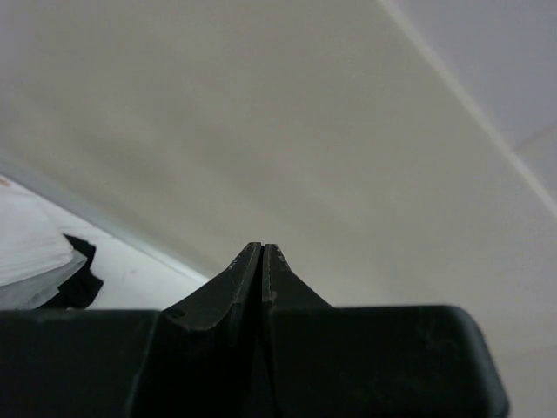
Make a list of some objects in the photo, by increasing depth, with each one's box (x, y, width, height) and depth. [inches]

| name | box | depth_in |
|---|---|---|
| white folded cloth | [0, 250, 87, 59] | 16.6 |
| white folded cloth | [0, 186, 73, 100] | 17.0 |
| black cloth | [40, 235, 64, 74] | 19.8 |

